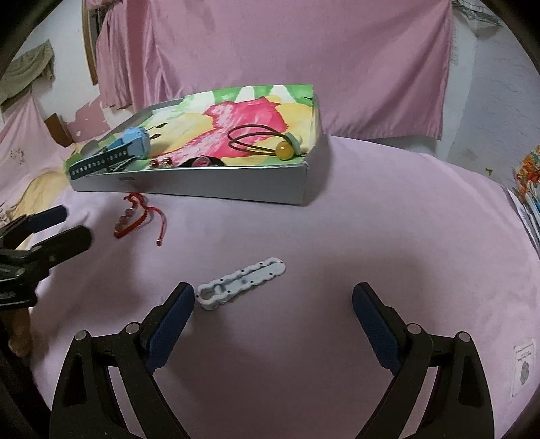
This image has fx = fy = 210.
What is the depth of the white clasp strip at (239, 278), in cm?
13.4
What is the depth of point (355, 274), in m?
0.123
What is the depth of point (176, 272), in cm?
12.9
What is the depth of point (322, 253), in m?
0.135
